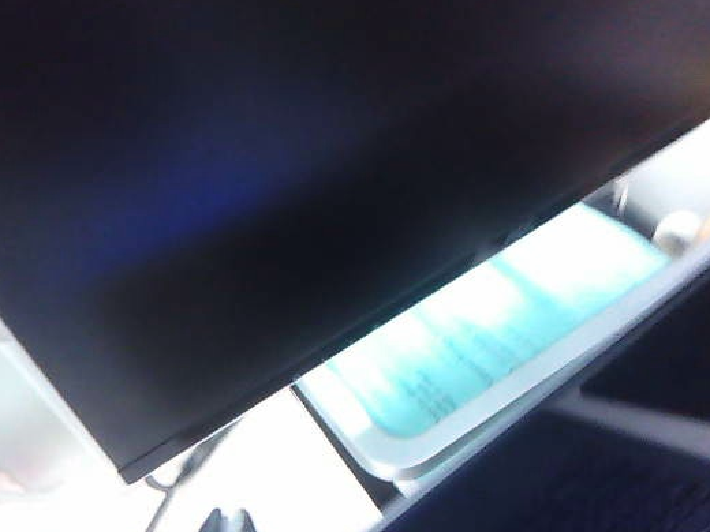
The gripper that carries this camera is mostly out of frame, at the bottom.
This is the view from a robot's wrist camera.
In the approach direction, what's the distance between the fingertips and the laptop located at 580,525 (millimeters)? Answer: 214 millimeters.
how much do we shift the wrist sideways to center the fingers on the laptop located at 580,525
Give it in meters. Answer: Right 0.195 meters.
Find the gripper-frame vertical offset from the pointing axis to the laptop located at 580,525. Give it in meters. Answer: Down 0.254 meters.
